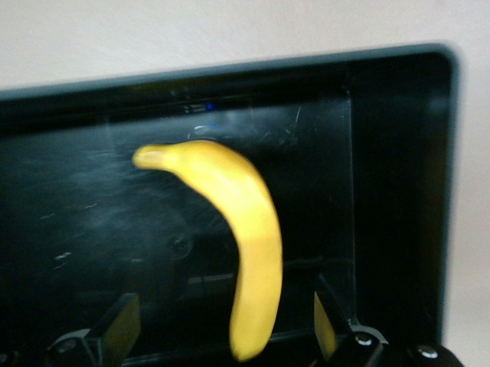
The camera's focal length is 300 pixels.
Prompt: Tell me how much farther the gripper must advance to line up with the banana at pixel 245,229.
Response: 1.8 inches

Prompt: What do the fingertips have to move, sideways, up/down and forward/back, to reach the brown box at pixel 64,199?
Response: Not in view

Prompt: Must the end effector translate rightward to align with the box at pixel 398,192?
Response: Yep

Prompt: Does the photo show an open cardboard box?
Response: Nope

